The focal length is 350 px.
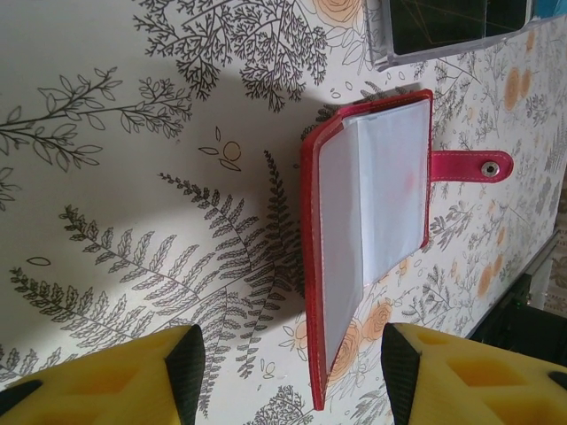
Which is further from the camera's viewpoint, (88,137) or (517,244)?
(517,244)

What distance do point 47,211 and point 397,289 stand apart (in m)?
0.212

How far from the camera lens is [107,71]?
94 mm

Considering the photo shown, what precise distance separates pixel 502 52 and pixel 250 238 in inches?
11.24

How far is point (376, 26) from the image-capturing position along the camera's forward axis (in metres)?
0.169

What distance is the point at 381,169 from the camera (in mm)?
178

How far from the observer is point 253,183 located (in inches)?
5.38

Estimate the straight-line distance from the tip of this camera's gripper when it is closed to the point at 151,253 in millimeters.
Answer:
54

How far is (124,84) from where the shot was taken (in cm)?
9.8

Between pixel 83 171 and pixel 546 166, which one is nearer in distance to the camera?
pixel 83 171

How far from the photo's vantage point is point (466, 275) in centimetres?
33.8

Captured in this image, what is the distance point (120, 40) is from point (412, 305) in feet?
0.821

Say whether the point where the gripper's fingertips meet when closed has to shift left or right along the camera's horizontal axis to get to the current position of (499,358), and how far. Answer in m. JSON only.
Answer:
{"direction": "right", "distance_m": 0.041}

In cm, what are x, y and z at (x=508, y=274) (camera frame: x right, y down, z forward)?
(29.4, 8.1, 45.3)

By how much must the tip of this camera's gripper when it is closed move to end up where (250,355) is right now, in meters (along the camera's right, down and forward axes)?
(-0.018, 0.029, 0.060)

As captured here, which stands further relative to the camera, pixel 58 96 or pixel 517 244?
pixel 517 244

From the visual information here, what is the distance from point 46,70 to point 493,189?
372 mm

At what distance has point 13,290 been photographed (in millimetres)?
90

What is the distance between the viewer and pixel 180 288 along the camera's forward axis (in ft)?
0.404

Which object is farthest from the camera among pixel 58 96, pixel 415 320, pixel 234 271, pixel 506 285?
pixel 506 285

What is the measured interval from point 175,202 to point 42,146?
0.132ft

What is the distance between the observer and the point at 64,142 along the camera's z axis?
9.1cm

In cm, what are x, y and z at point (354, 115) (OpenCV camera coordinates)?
(3.2, -4.6, 16.2)

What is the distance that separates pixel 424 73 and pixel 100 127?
187 mm

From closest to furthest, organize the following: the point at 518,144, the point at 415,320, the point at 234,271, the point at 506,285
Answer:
the point at 234,271 < the point at 415,320 < the point at 518,144 < the point at 506,285

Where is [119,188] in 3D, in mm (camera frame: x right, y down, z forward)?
(-50, -7, 103)

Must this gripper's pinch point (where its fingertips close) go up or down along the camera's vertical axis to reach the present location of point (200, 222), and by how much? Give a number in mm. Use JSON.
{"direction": "up", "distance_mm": 31}
